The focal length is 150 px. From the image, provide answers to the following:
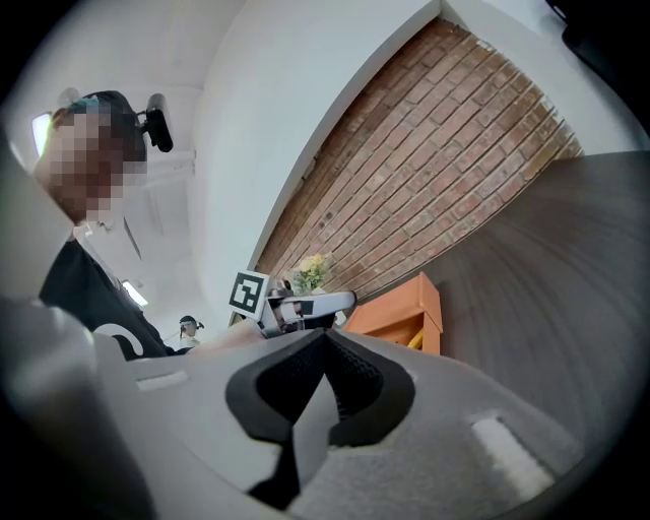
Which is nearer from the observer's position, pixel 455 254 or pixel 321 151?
pixel 455 254

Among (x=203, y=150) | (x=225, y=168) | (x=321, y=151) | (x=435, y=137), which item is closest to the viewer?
(x=435, y=137)

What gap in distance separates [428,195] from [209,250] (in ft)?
6.988

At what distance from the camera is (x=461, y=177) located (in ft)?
1.287

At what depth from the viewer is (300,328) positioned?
214 mm

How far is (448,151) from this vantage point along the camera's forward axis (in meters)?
0.384

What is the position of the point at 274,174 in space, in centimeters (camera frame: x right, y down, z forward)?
(-24.6, -39.8, 66.4)

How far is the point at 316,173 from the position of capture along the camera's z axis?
27.27 inches

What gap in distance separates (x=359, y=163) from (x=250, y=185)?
613 millimetres

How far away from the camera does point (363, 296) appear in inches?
31.70

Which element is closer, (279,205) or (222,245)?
(279,205)

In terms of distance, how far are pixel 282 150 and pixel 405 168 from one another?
0.518 meters

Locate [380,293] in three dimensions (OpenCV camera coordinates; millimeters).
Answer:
(256, 170, 697)

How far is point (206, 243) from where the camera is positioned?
1.613 metres

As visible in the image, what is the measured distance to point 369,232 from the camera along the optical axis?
2.176ft

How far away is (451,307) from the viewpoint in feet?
0.920

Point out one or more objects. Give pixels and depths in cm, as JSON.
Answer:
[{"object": "box", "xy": [401, 307], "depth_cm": 31.5}]

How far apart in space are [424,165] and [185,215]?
294.4 cm
